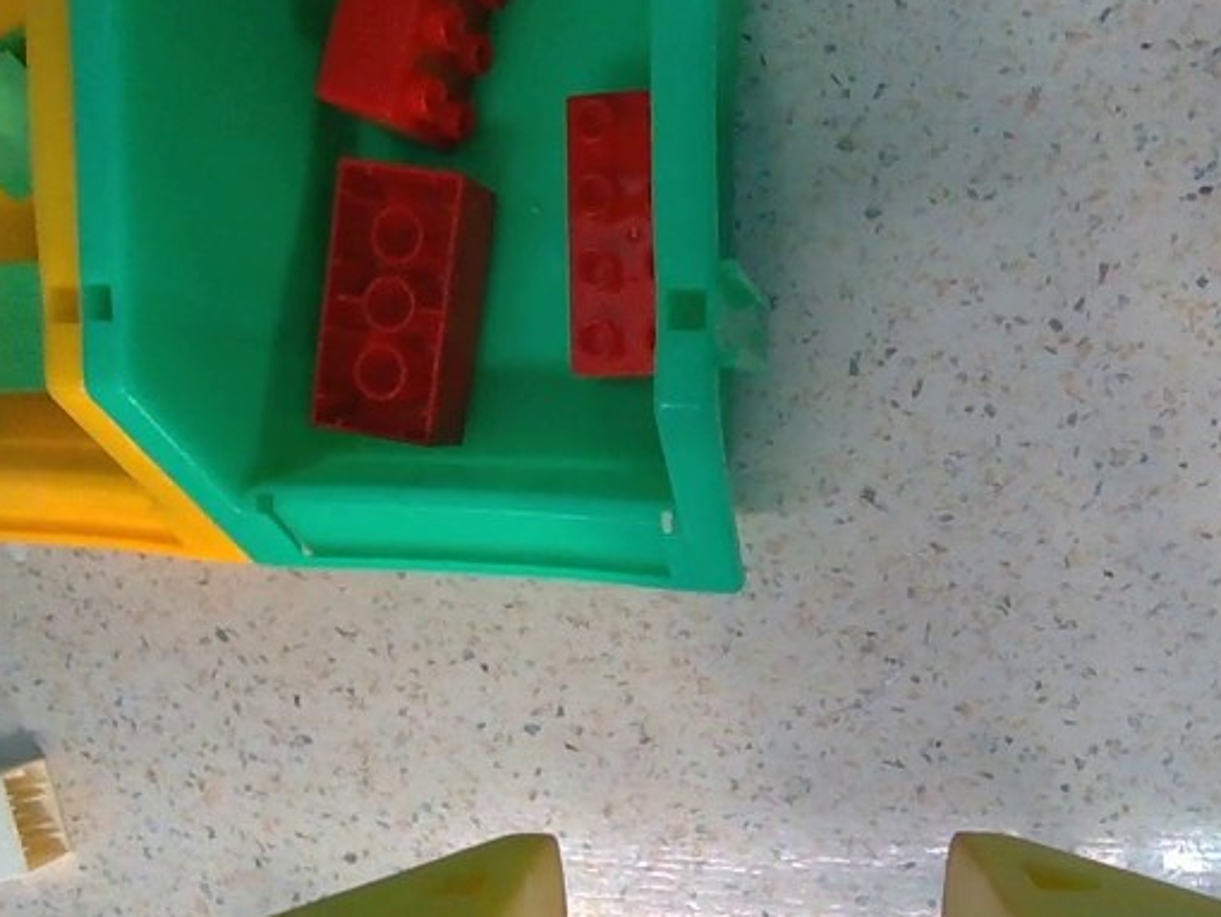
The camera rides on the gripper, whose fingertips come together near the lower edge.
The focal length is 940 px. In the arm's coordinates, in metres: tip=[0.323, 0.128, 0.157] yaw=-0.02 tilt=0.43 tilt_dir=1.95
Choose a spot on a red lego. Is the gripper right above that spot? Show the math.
Red lego: pixel (412, 226)
Where the gripper would land: (851, 635)
Offset right in the picture ≈ -0.101 m
Offset up in the picture ≈ 0.100 m
Picture right, in the arm's axes = (cos(yaw), sin(yaw)) = (cos(-0.02), sin(-0.02)) = (1.000, -0.020)
Picture up, in the arm's axes = (-sin(yaw), cos(yaw)) = (0.020, 1.000)
Move = offset right × picture right + offset up × picture up = -0.101 × (1.000, -0.020) + 0.100 × (0.020, 1.000) = (-0.099, 0.102) m
Goal = tip + move = (0.323, 0.128) + (-0.099, 0.102) = (0.224, 0.230) m
Length of the move = √((-0.099)² + 0.102²) = 0.142 m
Lined up (within 0.02 m)? 0.142 ≥ 0.02, so no
